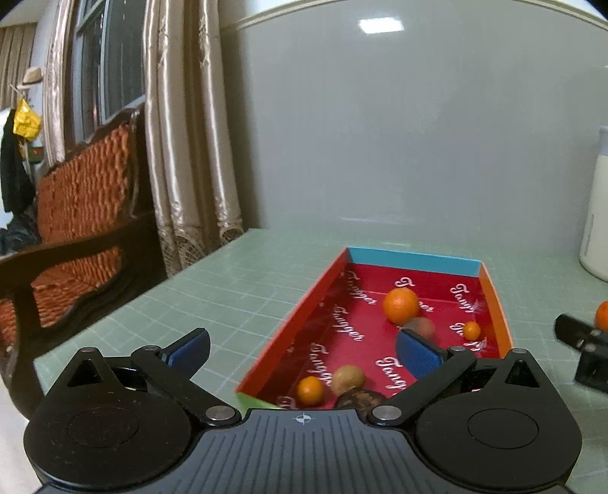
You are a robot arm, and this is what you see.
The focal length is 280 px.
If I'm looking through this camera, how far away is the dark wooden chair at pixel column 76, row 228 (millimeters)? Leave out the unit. 859
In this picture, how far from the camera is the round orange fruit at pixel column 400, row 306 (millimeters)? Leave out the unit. 269
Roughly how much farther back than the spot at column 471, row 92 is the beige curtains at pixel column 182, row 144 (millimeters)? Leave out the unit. 172
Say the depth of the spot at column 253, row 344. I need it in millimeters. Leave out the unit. 275
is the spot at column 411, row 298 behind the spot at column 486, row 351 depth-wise yep
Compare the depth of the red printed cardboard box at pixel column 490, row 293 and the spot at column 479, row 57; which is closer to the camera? red printed cardboard box at pixel column 490, row 293
